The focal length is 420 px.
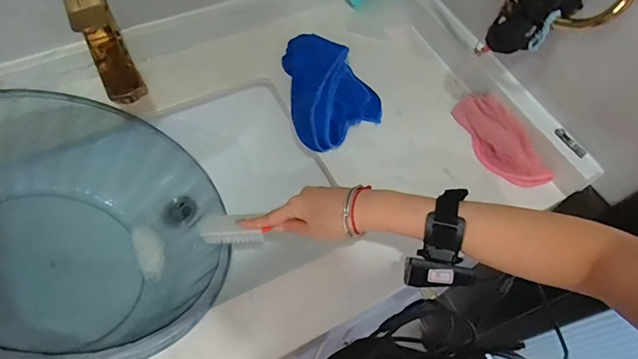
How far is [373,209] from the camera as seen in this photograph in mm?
440

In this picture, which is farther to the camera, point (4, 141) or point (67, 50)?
point (67, 50)

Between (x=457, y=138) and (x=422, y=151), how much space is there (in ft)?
0.20

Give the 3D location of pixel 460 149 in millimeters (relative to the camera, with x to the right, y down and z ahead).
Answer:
(208, -44, 620)

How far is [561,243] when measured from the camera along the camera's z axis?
35.6cm

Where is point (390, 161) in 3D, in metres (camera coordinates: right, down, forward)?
(0.102, -0.026, 0.609)

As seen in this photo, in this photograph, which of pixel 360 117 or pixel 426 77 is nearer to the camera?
pixel 360 117

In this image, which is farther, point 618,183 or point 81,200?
point 81,200

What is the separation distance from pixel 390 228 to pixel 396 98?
11.29 inches

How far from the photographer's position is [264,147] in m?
0.72

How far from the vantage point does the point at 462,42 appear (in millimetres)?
668

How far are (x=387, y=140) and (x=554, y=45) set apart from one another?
0.25 meters

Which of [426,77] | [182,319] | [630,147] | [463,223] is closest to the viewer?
[463,223]

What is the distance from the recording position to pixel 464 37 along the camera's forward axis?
2.197ft

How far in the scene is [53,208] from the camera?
58.7 cm

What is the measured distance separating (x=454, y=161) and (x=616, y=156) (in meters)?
0.19

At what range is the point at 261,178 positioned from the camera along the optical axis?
2.376ft

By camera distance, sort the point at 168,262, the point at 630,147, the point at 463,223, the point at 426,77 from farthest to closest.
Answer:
the point at 426,77
the point at 168,262
the point at 630,147
the point at 463,223

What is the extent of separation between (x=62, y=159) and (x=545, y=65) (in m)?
0.68

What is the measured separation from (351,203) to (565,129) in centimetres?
33.6

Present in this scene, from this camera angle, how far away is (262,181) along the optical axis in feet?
2.38

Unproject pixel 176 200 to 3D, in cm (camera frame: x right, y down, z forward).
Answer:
(-23.1, 3.4, 68.5)

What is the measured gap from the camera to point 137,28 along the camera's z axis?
62.7 centimetres
